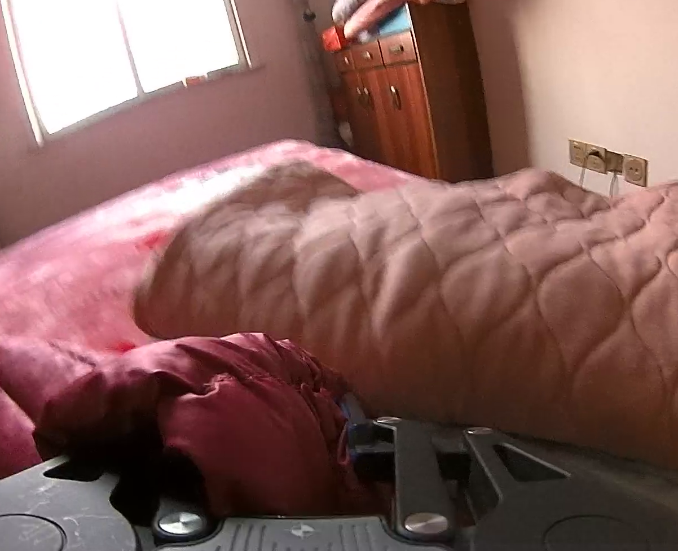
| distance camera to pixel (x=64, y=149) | 6.3 feet |
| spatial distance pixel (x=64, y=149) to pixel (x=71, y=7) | 3.0 feet |
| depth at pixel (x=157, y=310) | 1.0 feet |
